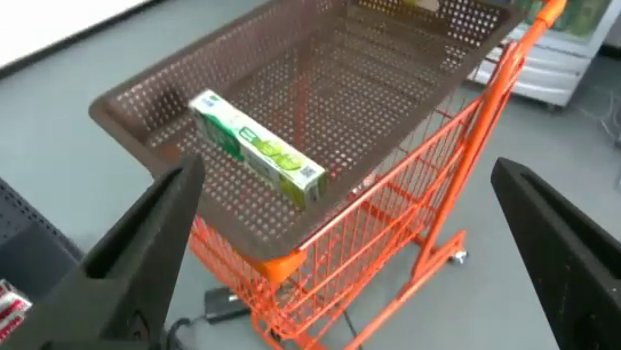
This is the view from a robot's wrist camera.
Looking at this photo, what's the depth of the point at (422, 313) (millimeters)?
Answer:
1080 mm
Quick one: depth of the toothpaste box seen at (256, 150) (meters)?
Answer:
0.437 m
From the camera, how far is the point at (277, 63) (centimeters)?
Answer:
59.3 cm
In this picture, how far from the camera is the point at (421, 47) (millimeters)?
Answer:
588 mm
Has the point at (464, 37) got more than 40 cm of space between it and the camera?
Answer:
yes
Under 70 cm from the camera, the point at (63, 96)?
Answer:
no
